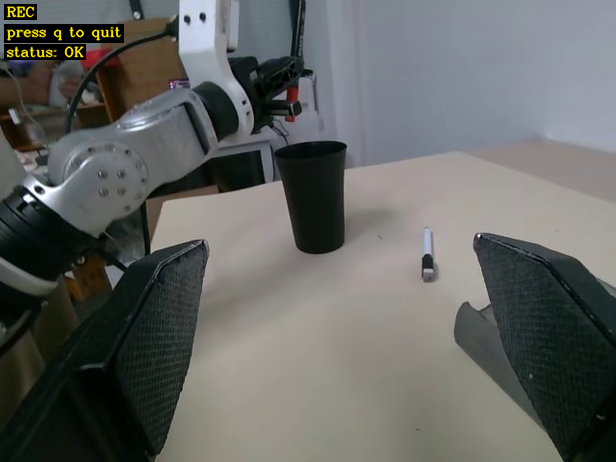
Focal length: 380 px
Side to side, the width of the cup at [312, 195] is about 63 millimetres.
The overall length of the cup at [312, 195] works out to 127 millimetres.
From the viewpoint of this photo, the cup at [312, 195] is 387 millimetres away.
